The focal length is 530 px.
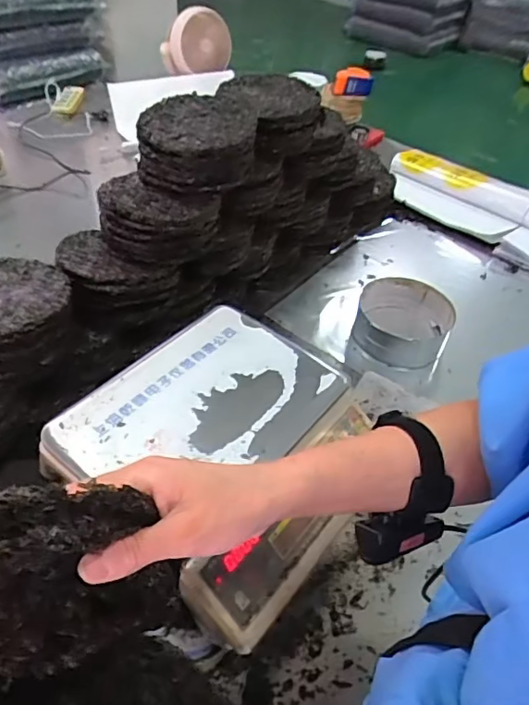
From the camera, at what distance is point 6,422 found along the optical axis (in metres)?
0.797

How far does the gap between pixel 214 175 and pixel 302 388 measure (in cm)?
45.3

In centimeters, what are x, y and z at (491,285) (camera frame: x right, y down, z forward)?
(60.9, -18.0, 142.5)

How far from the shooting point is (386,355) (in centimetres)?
113.9

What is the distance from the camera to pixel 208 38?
2032 mm

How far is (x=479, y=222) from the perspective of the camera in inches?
63.67

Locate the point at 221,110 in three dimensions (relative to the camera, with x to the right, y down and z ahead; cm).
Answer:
(-7.7, -43.1, 94.6)

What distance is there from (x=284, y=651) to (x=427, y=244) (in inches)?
45.83

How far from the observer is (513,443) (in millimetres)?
356

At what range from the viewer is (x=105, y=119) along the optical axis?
1.868 meters

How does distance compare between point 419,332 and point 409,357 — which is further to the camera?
point 419,332

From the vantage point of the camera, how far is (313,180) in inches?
48.35

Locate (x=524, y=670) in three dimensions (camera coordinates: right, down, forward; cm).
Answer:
(11.2, 13.6, 22.8)

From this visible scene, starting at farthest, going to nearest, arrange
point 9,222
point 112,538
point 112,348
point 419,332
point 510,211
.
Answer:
1. point 510,211
2. point 9,222
3. point 419,332
4. point 112,348
5. point 112,538

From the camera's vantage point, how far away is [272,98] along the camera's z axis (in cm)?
106.5

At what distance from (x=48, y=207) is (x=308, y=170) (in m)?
0.800

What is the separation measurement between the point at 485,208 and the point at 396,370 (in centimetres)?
82.3

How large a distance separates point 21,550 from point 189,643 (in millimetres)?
411

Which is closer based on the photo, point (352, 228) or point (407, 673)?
point (407, 673)

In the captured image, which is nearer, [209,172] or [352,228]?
[209,172]

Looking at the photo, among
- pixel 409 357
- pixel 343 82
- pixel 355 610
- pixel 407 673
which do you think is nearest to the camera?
pixel 407 673

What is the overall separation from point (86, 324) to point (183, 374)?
0.303 metres

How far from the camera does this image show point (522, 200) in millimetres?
1681
